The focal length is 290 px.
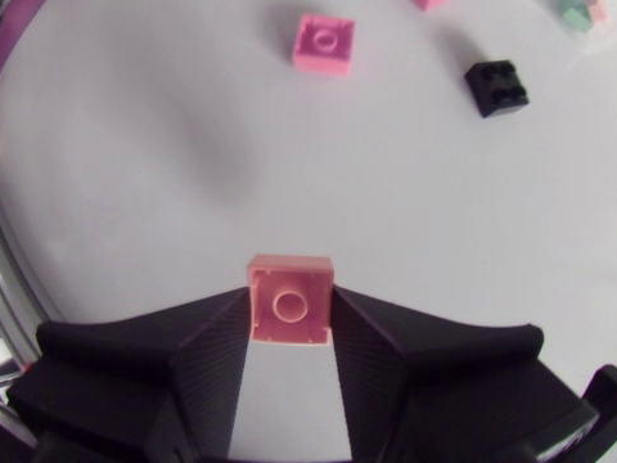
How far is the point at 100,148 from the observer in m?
0.168

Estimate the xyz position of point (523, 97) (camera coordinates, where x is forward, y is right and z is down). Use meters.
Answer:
(0.129, 0.133, -0.079)

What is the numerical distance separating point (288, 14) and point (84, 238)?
21.7 centimetres

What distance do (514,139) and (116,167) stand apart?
26.9cm

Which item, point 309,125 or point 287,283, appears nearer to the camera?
point 287,283

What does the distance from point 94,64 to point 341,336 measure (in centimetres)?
26.8

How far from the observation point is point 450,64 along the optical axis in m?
0.150

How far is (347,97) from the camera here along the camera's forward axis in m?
0.156

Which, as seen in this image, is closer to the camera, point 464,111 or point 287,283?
point 287,283

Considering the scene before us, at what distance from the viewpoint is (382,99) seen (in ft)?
0.507

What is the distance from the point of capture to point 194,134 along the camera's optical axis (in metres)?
0.162

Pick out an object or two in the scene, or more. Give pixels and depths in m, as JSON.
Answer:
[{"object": "black brick", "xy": [498, 86], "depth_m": 0.131}, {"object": "orange-red brick", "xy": [289, 300], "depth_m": 0.105}]

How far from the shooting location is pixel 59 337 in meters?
0.037

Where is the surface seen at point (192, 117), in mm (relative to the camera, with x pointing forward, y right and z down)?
(162, -72, -71)

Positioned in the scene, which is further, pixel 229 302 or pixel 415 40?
pixel 415 40

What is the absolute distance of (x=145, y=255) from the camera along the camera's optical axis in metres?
0.168

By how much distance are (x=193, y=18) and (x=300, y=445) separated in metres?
0.318

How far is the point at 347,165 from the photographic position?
157 millimetres
